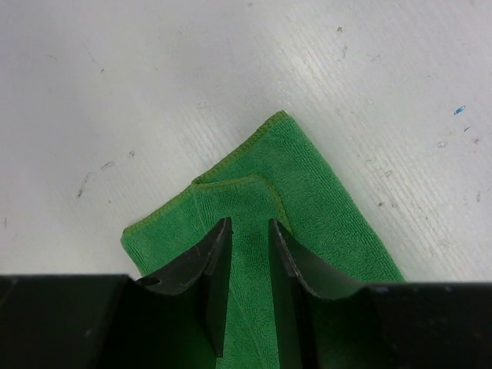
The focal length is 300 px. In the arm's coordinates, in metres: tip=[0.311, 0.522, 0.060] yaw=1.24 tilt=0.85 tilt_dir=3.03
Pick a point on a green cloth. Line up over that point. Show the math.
Green cloth: pixel (275, 176)
Spot straight below the gripper: (263, 216)
Error right in the picture ≈ 0.008 m
Error up in the picture ≈ 0.024 m
Picture right, in the arm's axes = (cos(yaw), sin(yaw)) = (cos(1.24), sin(1.24)) = (0.325, 0.946)
Picture up, in the arm's axes = (-sin(yaw), cos(yaw)) = (-0.946, 0.325)
Move = error right · picture right + error up · picture up = 0.008 · (0.325, 0.946) + 0.024 · (-0.946, 0.325) = (-0.020, 0.015) m
New position = tip + move = (0.311, 0.522) + (-0.020, 0.015) = (0.291, 0.537) m
Length of the move = √((-0.020)² + 0.015²) = 0.025 m
Lined up before moving (within 0.02 m)? 0.025 ≥ 0.02, so no
